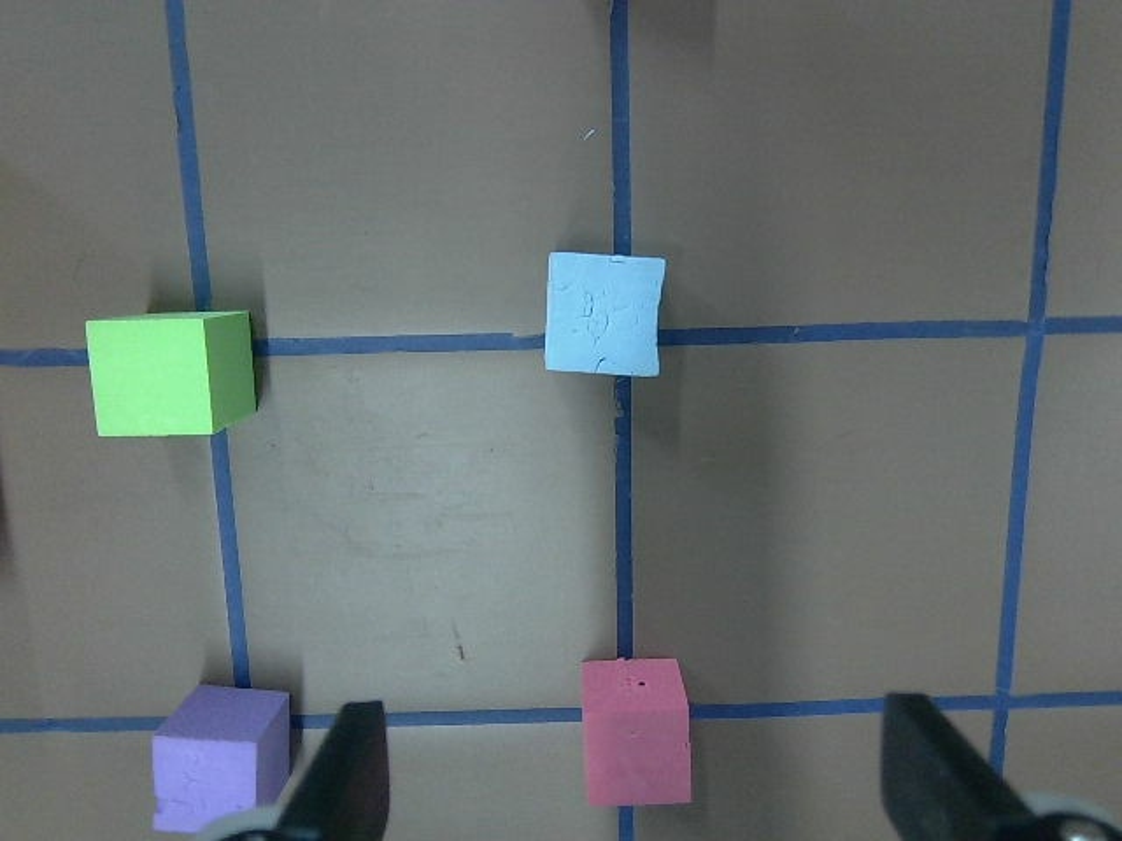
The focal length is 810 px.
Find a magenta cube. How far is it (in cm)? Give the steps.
Location: (633, 699)
Edge pixels: (585, 734), (688, 729)
Span in the image = sqrt((688 - 585)^2 + (734 - 729)^2) = 103 px
Physical span ≈ 5.8 cm
Depth = focal length * physical span / span in the image = 810 * 5.8 / 103 = 45.6 cm
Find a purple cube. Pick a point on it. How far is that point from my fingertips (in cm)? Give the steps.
Where the fingertips would meet: pixel (628, 715), depth ≈ 16.0 cm
Purple cube: pixel (220, 752), depth ≈ 45.9 cm
Ahead = object depth - fingertip depth = 45.9 - 16.0 = 29.9 cm
Right of the fingertips ≈ -20.8 cm
Down from the fingertips ≈ 12.9 cm
Straight-line distance = sqrt(ahead^2 + right^2 + down^2) = sqrt(29.9^2 + (-20.8)^2 + 12.9^2) = 38.6 cm
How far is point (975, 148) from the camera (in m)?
0.455
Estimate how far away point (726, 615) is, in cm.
50.6
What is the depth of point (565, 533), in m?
0.495
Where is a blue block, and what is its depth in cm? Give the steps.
Location: (602, 302)
Edge pixels: (600, 372), (607, 256)
Span in the image = sqrt((607 - 600)^2 + (372 - 256)^2) = 116 px
Physical span ≈ 5.8 cm
Depth = focal length * physical span / span in the image = 810 * 5.8 / 116 = 40.5 cm
